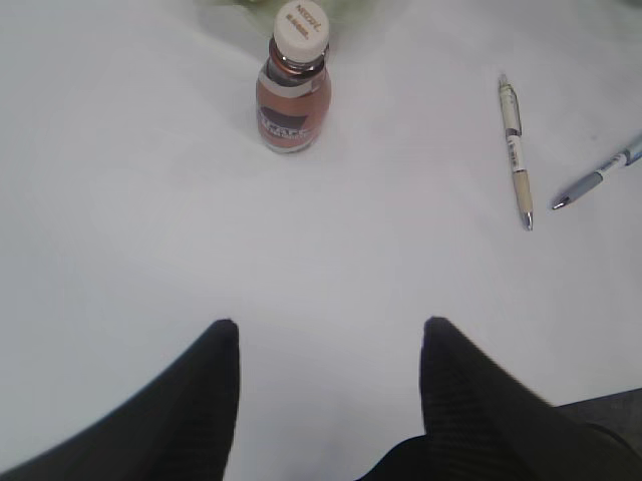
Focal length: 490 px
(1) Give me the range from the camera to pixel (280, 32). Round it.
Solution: From where the picture was taken, pixel (280, 32) is about 28 centimetres away.
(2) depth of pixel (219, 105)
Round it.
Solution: The distance between the lens and pixel (219, 105) is 44 centimetres.
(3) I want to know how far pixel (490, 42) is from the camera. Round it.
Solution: Relative to the camera, pixel (490, 42) sits at a depth of 48 centimetres.
